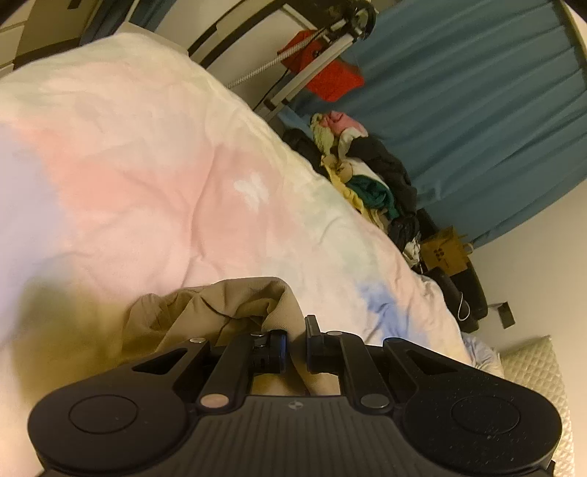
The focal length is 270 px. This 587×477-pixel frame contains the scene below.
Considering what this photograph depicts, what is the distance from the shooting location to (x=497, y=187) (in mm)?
1358

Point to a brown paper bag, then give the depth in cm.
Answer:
(446, 253), 160.3 cm

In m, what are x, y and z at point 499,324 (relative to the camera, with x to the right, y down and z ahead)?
(1.353, 0.455, 1.383)

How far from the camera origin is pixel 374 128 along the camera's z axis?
1394 millimetres

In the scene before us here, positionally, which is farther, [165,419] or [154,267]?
[154,267]

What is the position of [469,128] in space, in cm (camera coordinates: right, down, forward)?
(101.2, -73.9, 121.3)

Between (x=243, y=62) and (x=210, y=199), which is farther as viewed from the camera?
(x=243, y=62)

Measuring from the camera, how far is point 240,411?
2.19 inches

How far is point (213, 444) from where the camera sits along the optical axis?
4.5cm

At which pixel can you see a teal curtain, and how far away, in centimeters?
(477, 92), 106.6 centimeters

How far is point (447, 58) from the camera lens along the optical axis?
100.9 centimetres

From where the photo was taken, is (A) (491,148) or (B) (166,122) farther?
(A) (491,148)

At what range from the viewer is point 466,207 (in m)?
1.514

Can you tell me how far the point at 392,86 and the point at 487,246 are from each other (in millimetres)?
1308

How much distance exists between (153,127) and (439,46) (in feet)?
5.061

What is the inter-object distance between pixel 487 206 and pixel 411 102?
33.58 inches

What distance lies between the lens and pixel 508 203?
4.598 feet

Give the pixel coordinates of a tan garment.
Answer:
[206,312]

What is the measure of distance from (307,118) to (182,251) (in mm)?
1299

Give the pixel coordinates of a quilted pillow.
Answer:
[539,367]

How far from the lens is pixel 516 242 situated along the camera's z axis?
145.4 cm
